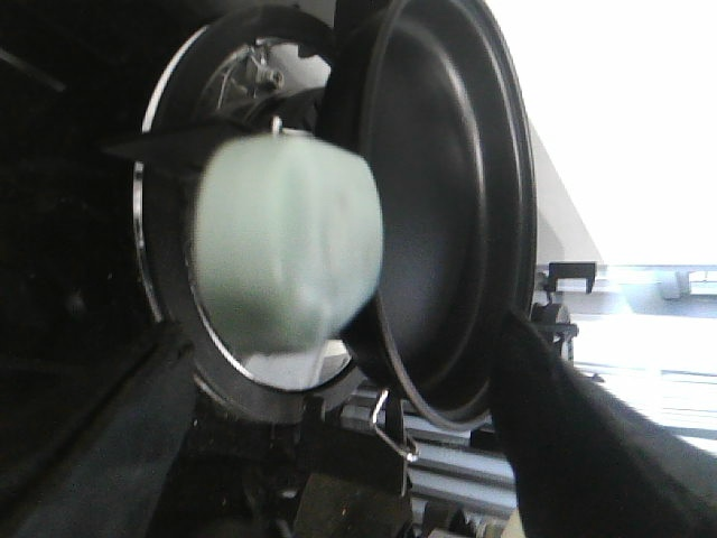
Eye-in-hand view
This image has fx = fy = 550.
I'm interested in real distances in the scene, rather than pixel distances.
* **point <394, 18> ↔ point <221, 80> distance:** 7.2 cm
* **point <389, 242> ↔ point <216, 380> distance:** 8.5 cm
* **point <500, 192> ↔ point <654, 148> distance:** 51.0 cm
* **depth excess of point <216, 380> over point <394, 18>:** 4.3 cm
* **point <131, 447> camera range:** 8.4 cm
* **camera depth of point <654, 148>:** 68.6 cm
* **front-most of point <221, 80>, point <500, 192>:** point <221, 80>
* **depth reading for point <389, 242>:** 22.5 cm
